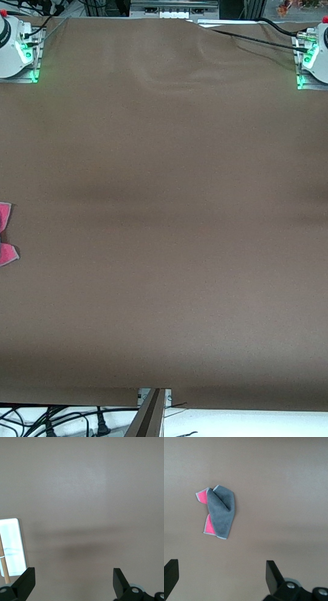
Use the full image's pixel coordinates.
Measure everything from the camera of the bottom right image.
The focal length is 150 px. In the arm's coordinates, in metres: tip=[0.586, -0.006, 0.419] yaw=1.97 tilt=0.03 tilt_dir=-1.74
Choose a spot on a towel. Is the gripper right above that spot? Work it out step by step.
Towel: pixel (218, 513)
Going straight down, the gripper lands at: (232, 514)
Offset right in the picture ≈ -0.053 m
Offset up in the picture ≈ 0.006 m
Picture right, in the arm's axes = (cos(yaw), sin(yaw)) = (cos(1.97), sin(1.97)) = (-0.389, 0.921)
Picture up, in the arm's axes = (-sin(yaw), cos(yaw)) = (-0.921, -0.389)
Move = offset right × picture right + offset up × picture up = -0.053 × (-0.389, 0.921) + 0.006 × (-0.921, -0.389) = (0.015, -0.051) m
Goal = tip + move = (0.586, -0.006) + (0.015, -0.051) = (0.601, -0.057) m
Length of the move = √(0.015² + (-0.051)²) = 0.053 m
Lined up (within 0.02 m)? 0.053 ≥ 0.02, so no
